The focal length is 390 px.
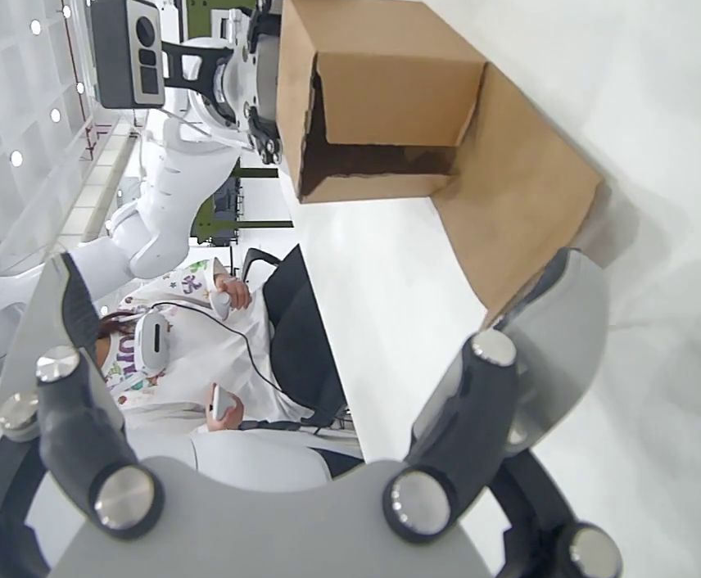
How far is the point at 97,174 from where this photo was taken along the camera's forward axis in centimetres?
560.9

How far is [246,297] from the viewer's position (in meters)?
1.04

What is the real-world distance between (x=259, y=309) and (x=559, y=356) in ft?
3.30

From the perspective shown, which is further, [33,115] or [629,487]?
[33,115]

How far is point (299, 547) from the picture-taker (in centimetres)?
5.9

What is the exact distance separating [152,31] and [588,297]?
26.5 cm

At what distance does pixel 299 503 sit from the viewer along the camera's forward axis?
0.209 feet

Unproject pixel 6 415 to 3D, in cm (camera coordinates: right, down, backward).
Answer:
(-6.7, 2.6, -7.0)

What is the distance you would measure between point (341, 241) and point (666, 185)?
12.45 inches

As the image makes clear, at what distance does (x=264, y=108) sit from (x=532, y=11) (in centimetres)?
16.7

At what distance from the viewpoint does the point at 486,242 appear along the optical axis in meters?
0.17

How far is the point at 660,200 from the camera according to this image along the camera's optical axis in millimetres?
109

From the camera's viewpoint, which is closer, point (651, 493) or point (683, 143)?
point (683, 143)

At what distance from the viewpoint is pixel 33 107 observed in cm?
462.8

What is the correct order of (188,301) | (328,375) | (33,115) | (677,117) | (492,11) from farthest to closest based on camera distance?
(33,115) > (188,301) > (328,375) > (492,11) > (677,117)

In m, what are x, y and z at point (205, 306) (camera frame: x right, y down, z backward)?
(-0.391, 0.044, -1.041)

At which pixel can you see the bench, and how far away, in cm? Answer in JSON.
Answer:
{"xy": [695, 58], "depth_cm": 9.2}

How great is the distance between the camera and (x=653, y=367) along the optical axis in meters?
0.12
